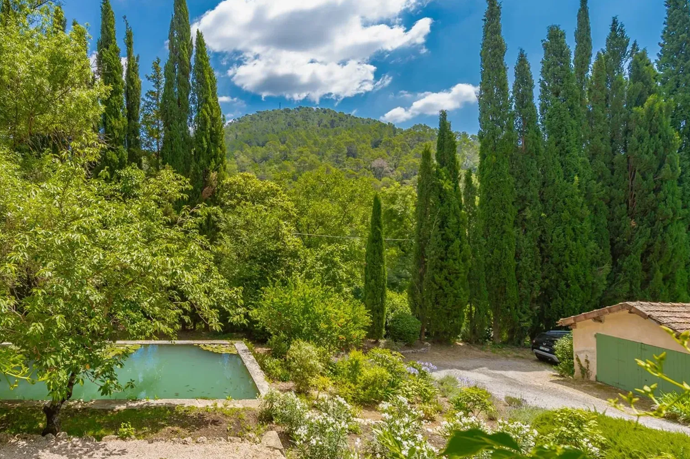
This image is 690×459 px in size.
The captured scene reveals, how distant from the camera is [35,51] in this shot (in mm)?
11170

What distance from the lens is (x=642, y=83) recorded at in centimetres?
1720

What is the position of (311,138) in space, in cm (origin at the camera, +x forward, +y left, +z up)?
(6397, 583, 1515)

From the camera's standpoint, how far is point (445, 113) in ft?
51.3

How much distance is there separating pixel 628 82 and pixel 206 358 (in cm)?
2019

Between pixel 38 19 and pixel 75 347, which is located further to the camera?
pixel 38 19

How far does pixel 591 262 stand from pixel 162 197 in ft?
55.6

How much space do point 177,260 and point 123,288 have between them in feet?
3.10

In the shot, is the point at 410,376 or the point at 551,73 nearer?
the point at 410,376

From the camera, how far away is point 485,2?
1772 cm

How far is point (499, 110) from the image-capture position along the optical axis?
16.9 meters

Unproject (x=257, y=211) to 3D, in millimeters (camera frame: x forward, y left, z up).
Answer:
(14591, 3406, 683)

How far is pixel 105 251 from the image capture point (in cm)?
543

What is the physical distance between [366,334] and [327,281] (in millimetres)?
2366

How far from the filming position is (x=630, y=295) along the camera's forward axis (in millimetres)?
15785

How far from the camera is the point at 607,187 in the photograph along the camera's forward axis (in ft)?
54.9

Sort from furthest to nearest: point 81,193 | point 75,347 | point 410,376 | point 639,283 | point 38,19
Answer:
point 639,283
point 38,19
point 410,376
point 81,193
point 75,347

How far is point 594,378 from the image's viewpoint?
425 inches

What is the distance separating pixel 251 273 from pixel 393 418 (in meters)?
8.65

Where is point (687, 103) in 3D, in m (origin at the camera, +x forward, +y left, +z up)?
(17.54, -14.81, 5.49)

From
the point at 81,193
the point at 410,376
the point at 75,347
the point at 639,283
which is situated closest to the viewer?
the point at 75,347

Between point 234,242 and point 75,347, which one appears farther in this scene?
point 234,242

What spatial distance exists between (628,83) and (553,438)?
17710 millimetres
